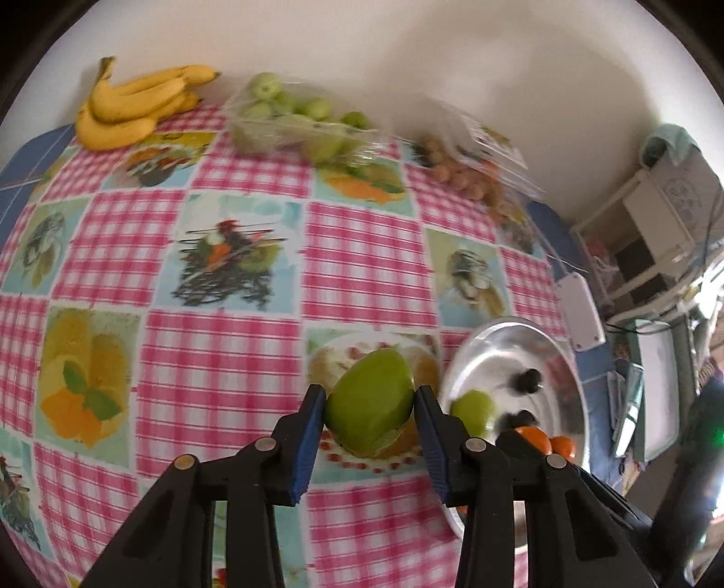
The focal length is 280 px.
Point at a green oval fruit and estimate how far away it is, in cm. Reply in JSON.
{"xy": [368, 409], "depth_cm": 10.6}
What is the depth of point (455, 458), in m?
0.07
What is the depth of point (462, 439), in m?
0.08
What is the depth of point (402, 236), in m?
0.27
